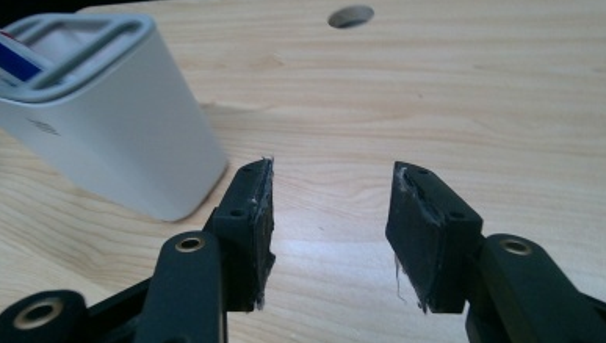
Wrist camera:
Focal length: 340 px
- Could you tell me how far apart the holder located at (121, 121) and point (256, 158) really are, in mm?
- The segment joining the holder located at (121, 121) and point (256, 158) has a length of 105 millimeters.
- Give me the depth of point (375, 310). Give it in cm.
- From where the picture was taken, point (375, 310) is about 17.1 centimeters away.
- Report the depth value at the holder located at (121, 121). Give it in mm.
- The holder located at (121, 121) sits 176 millimeters from the camera.
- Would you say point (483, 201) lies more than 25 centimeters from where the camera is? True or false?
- false
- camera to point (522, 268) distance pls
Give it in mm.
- Measured from the camera, point (522, 268) is 63 millimeters away.
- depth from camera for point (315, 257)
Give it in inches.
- The camera is separated from point (315, 257) by 7.8 inches.
